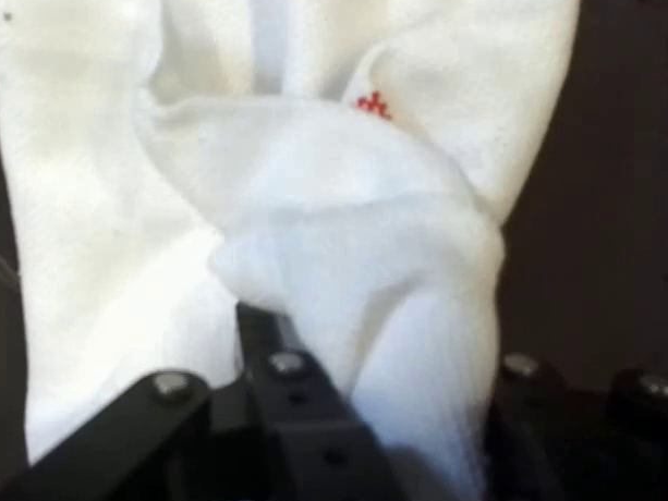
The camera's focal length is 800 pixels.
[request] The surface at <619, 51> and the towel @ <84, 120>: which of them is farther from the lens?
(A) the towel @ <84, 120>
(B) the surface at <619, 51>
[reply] (B)
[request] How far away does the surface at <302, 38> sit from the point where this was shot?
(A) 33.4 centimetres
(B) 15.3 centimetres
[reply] (B)
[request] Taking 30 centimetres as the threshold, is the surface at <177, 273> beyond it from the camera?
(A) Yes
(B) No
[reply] (B)
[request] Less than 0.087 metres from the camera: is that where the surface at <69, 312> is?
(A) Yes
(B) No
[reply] (B)
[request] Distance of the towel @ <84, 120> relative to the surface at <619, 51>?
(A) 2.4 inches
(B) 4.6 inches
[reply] (B)
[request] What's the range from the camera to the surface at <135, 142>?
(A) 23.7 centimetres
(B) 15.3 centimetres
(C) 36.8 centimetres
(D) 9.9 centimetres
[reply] (B)
